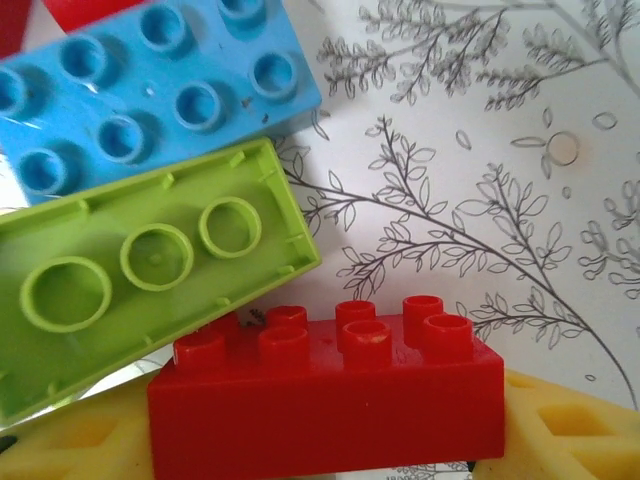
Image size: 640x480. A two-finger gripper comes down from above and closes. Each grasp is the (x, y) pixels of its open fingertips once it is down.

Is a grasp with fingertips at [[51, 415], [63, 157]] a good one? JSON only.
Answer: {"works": true}

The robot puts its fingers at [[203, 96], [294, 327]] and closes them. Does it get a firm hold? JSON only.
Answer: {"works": false, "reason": "misses"}

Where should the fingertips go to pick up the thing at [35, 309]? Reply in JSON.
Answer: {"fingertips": [[46, 148], [170, 393]]}

